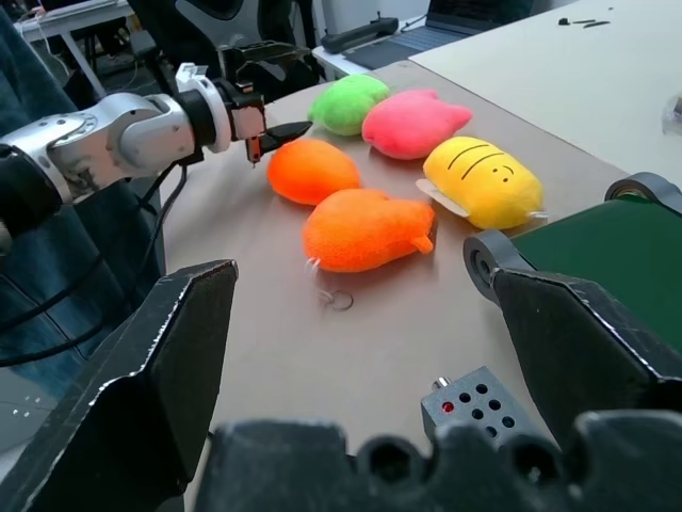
In terms of distance to the camera, which is greater: the spot at pixel column 440, row 140 or the spot at pixel column 310, row 388?
[a] the spot at pixel column 310, row 388 [b] the spot at pixel column 440, row 140
Answer: b
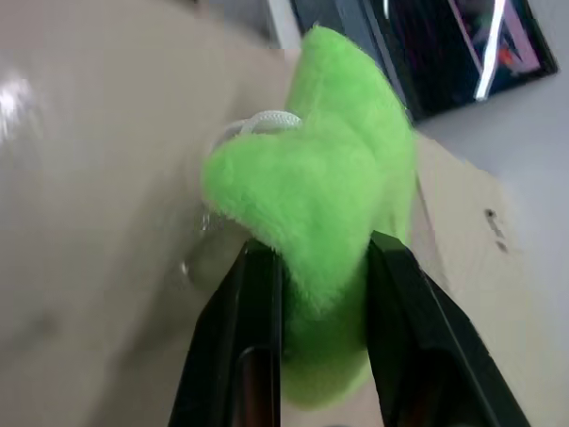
In terms of distance to the camera, which is greater: the spot at pixel column 46, row 146 or the spot at pixel column 279, row 276?
[a] the spot at pixel column 46, row 146 [b] the spot at pixel column 279, row 276
Answer: a
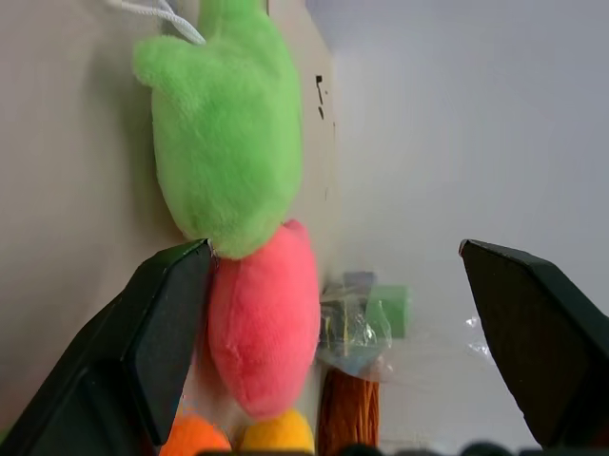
In terms of distance to the camera, which is greater: the spot at pixel column 514, row 264 or the spot at pixel column 142, row 59?
[a] the spot at pixel column 514, row 264 [b] the spot at pixel column 142, row 59
Answer: b
